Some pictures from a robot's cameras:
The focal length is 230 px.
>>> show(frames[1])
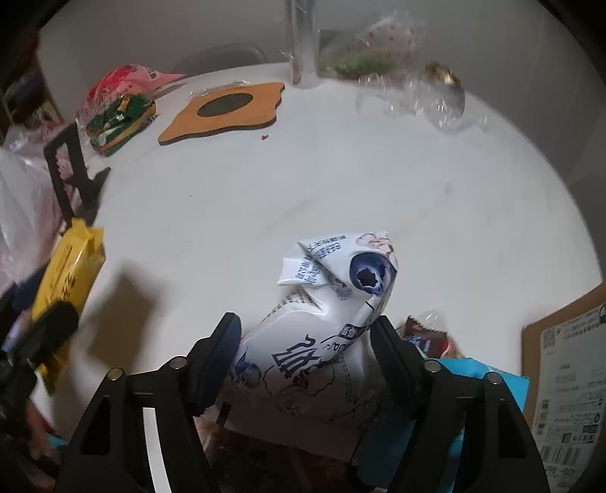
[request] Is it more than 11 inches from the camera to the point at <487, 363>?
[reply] no
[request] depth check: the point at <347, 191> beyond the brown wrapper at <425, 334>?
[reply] yes
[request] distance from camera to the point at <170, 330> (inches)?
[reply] The depth of the point at <170, 330> is 5.7 inches.
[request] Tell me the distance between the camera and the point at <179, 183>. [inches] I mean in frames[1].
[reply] The distance from the camera to the point at <179, 183> is 8.7 inches.
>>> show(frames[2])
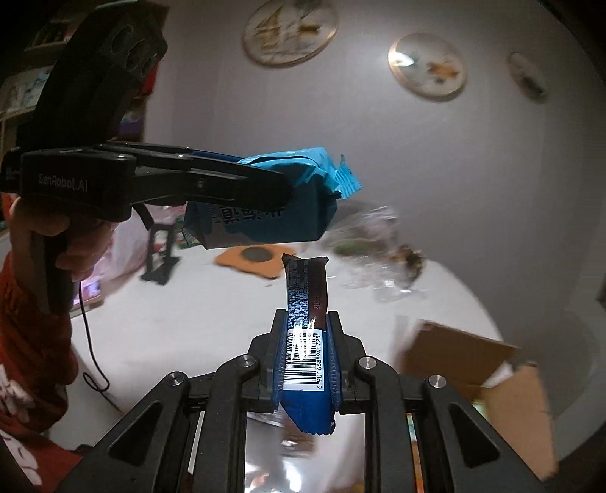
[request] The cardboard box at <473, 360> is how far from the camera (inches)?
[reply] The distance between the lens and the cardboard box at <473, 360> is 7.3 inches.
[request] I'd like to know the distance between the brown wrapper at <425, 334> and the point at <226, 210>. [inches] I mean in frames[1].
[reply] The direct distance between the brown wrapper at <425, 334> and the point at <226, 210> works out to 7.3 inches.
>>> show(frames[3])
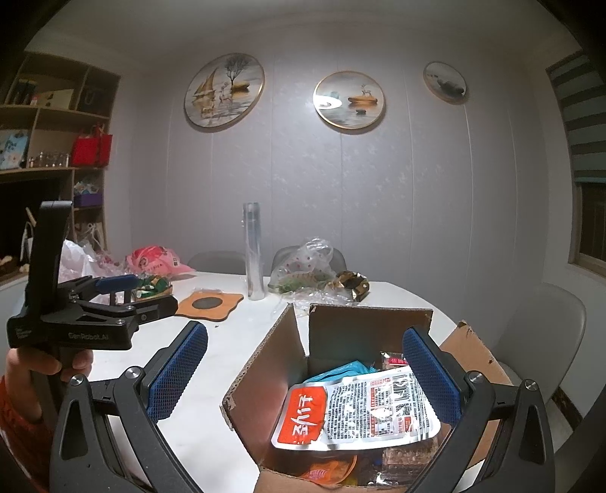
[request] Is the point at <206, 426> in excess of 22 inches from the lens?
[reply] no
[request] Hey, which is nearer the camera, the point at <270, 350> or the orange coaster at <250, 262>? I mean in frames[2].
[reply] Depth-wise, of the point at <270, 350> and the orange coaster at <250, 262>, the nearer is the point at <270, 350>.
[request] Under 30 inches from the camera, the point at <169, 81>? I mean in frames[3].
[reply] no
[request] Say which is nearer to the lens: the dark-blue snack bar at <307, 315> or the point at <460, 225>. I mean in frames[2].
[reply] Depth-wise, of the dark-blue snack bar at <307, 315> and the point at <460, 225>, the nearer is the dark-blue snack bar at <307, 315>.
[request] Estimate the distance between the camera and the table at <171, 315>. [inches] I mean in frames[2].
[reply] The distance from the camera to the table at <171, 315> is 15.5 inches.
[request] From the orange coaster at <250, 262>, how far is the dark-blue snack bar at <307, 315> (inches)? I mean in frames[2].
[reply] The straight-line distance between the orange coaster at <250, 262> and the dark-blue snack bar at <307, 315> is 19.9 inches.
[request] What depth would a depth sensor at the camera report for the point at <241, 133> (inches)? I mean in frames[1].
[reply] By my estimate, the point at <241, 133> is 10.3 inches from the camera.
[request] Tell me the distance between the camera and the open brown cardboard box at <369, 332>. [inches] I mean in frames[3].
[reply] The camera is separated from the open brown cardboard box at <369, 332> by 9.1 inches.
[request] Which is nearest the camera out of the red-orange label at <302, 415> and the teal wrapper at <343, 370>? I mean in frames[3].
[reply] Between the red-orange label at <302, 415> and the teal wrapper at <343, 370>, the one closer to the camera is the red-orange label.
